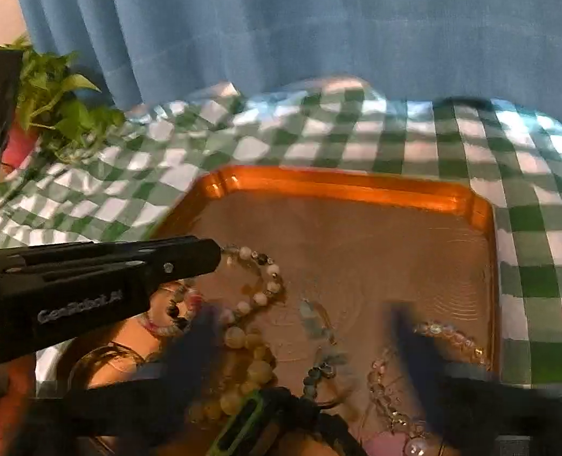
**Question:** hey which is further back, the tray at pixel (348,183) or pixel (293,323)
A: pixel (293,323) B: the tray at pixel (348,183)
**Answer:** B

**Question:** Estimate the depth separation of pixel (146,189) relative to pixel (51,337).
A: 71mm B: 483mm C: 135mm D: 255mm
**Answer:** D

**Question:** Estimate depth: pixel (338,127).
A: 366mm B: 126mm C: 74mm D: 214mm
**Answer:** A

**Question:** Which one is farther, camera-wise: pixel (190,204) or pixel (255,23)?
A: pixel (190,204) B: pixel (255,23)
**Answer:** B

